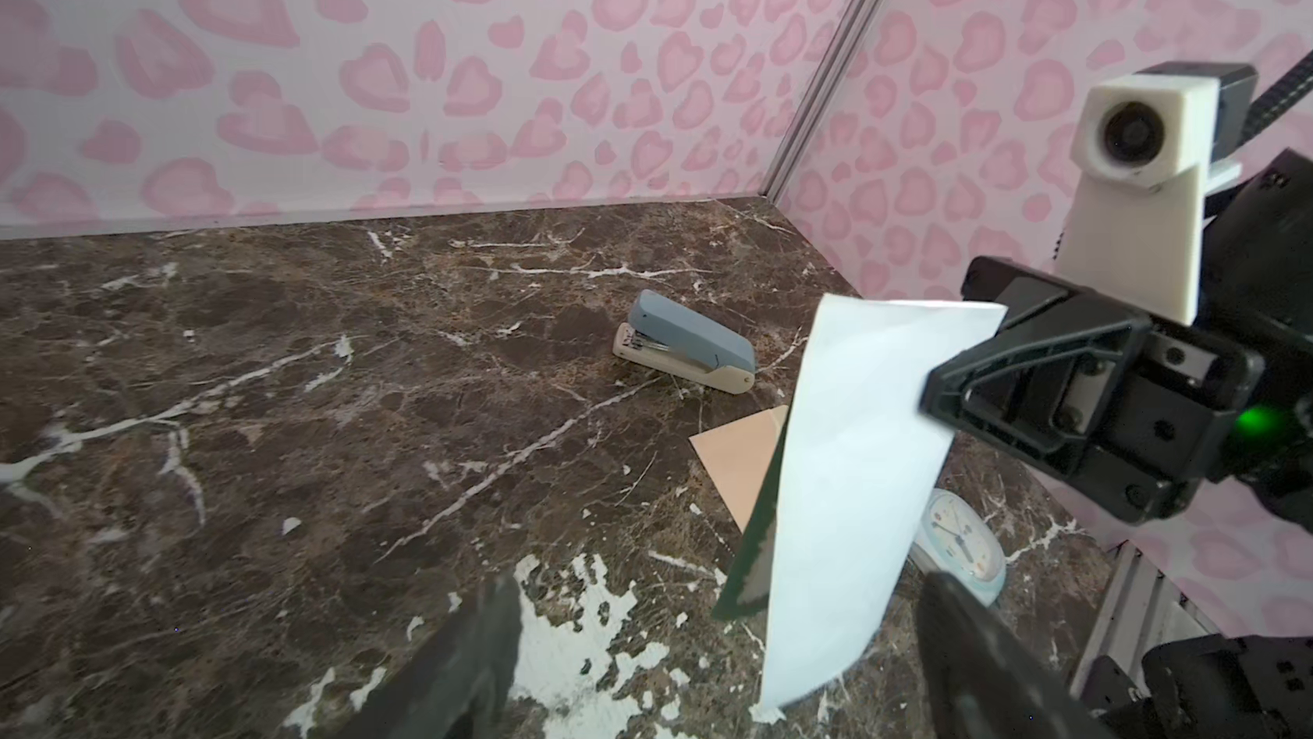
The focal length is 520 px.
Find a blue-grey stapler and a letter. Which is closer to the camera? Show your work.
Blue-grey stapler: pixel (688, 353), depth ≈ 54.2 cm
Letter: pixel (854, 467), depth ≈ 16.8 cm
Depths: 16.8 < 54.2
Closer: letter
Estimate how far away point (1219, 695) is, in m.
0.365
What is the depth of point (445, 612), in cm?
33.6
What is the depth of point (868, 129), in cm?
86.1
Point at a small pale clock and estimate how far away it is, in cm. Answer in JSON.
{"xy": [959, 546], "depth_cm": 50.9}
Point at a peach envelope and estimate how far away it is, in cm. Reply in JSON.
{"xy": [741, 459], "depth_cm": 51.7}
